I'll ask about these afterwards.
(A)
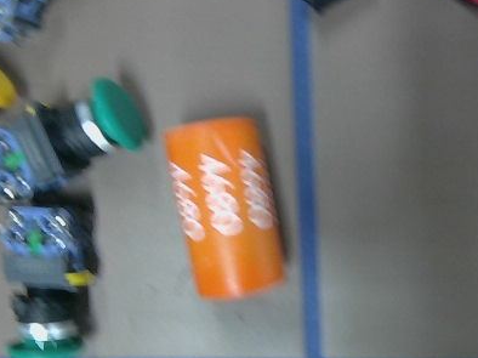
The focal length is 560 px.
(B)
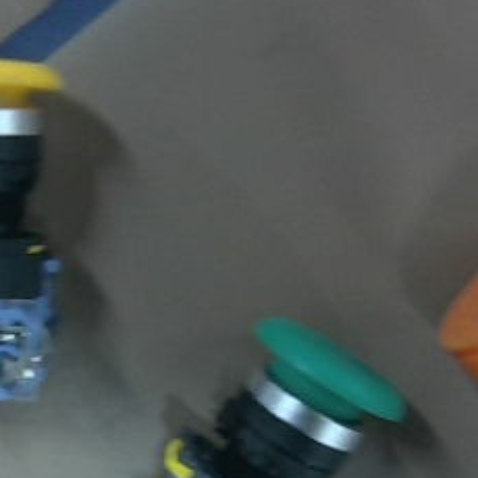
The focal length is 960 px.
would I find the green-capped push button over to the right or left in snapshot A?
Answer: left
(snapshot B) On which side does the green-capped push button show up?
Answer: right
